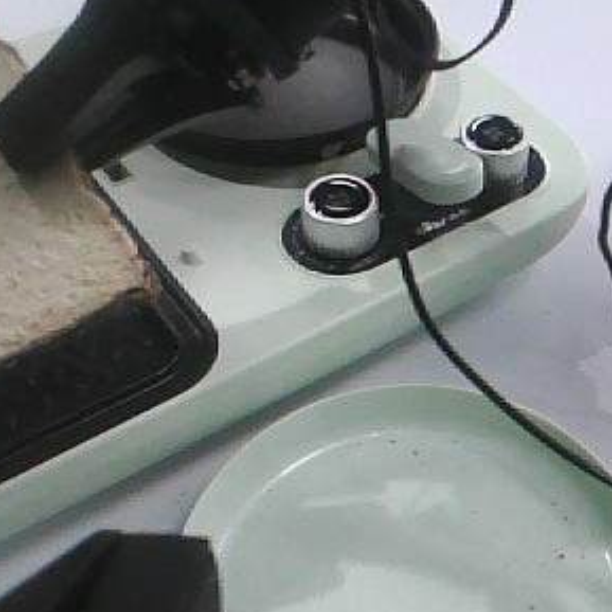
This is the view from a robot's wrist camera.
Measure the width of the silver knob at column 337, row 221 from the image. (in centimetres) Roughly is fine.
about 3 cm
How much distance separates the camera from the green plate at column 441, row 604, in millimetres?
about 404 mm
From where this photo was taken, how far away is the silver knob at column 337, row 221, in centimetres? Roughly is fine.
about 43 cm
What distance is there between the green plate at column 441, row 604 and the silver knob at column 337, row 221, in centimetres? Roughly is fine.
about 16 cm
